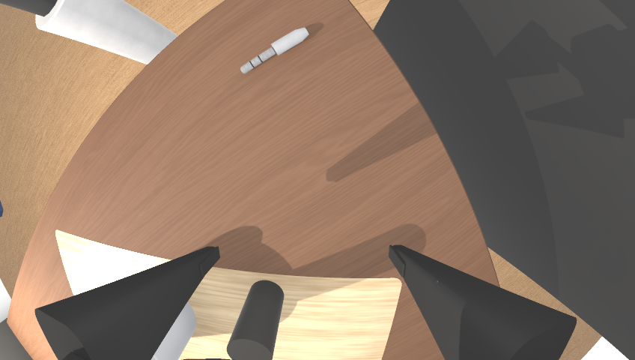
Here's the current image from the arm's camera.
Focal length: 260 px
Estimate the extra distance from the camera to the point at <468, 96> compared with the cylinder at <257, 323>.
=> About 247 millimeters.
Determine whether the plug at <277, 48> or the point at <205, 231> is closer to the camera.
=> The plug at <277, 48>.
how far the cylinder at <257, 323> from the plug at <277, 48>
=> About 200 millimeters.
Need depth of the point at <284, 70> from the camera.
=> About 186 millimeters.
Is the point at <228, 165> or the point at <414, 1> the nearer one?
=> The point at <228, 165>.
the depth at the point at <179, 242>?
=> About 211 millimeters.
